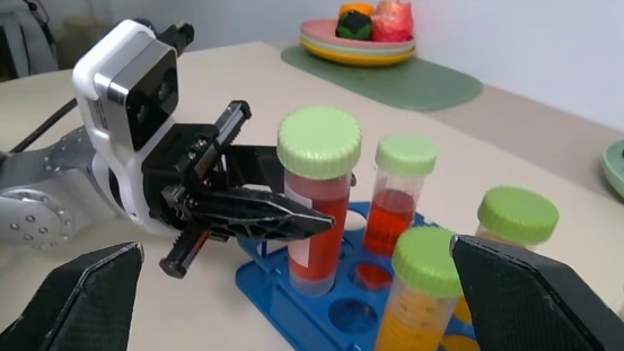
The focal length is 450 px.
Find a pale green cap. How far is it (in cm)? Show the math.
Position in the image: (319, 137)
Edge pixels: (278, 142), (361, 142)
Size in pixels = 361 - 278 = 83 px
True size ≈ 3.9 cm
Distance = focal length · true size / size in pixels = 450 · 3.9 / 83 = 21.1 cm
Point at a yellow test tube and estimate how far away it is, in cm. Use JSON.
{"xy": [424, 295], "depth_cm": 18.3}
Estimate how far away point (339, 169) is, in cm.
20.3
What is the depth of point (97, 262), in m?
0.08
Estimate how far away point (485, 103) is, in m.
0.64
